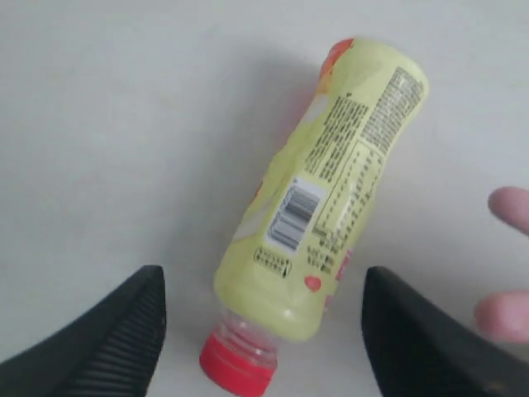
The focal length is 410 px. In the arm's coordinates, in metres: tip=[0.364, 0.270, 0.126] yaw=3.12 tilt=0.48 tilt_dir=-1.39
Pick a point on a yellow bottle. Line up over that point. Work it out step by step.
Yellow bottle: at (287, 255)
Going straight down, the gripper lands at: (280, 269)
Offset right in the image ≈ 0.004 m
Offset up in the image ≈ 0.007 m
Image right, in the arm's axes = (cos(yaw), sin(yaw)) = (cos(3.12), sin(3.12)) = (-1.000, 0.022)
Image up, in the arm's axes = (-sin(yaw), cos(yaw)) = (-0.022, -1.000)
Move = offset right × image right + offset up × image up = 0.004 × (-1.000, 0.022) + 0.007 × (-0.022, -1.000) = (-0.004, -0.007) m
New position = tip + move = (0.364, 0.270) + (-0.004, -0.007) = (0.360, 0.263) m
Distance to move = √((-0.004)² + (-0.007)²) = 0.008 m
Already lined up (within 0.02 m)? 0.008 < 0.02, so yes
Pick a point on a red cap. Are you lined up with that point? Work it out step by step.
Red cap: at (246, 380)
Going straight down, the gripper lands at: (280, 269)
Offset right in the image ≈ -0.017 m
Offset up in the image ≈ -0.056 m
Image right, in the arm's axes = (cos(yaw), sin(yaw)) = (cos(3.12), sin(3.12)) = (-1.000, 0.022)
Image up, in the arm's axes = (-sin(yaw), cos(yaw)) = (-0.022, -1.000)
Move = offset right × image right + offset up × image up = -0.017 × (-1.000, 0.022) + (-0.056) × (-0.022, -1.000) = (0.018, 0.056) m
New position = tip + move = (0.364, 0.270) + (0.018, 0.056) = (0.382, 0.326) m
Distance to move = √(0.018² + 0.056²) = 0.059 m
Lined up (within 0.02 m)? 0.059 ≥ 0.02, so no
